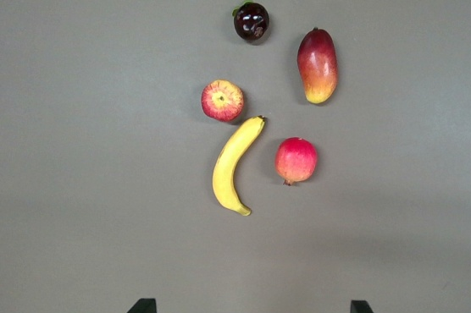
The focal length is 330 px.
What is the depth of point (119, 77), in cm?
62.3
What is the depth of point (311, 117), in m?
0.619
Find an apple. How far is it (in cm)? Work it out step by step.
Location: (223, 101)
Edges: (202, 90), (241, 110)
Size in pixels = √((241 − 202)² + (110 − 90)²) = 44 px
Physical size ≈ 7.3 cm
Distance from the camera = focal length × physical size ÷ size in pixels = 330 × 7.3 ÷ 44 = 54.8 cm
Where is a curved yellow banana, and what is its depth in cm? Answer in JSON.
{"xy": [247, 132], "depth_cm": 59.4}
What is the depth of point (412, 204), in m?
0.638
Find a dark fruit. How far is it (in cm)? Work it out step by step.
Location: (251, 18)
Edges: (234, 21), (268, 21)
Size in pixels = 268 − 234 = 34 px
Physical size ≈ 5.9 cm
Distance from the camera = focal length × physical size ÷ size in pixels = 330 × 5.9 ÷ 34 = 57.3 cm
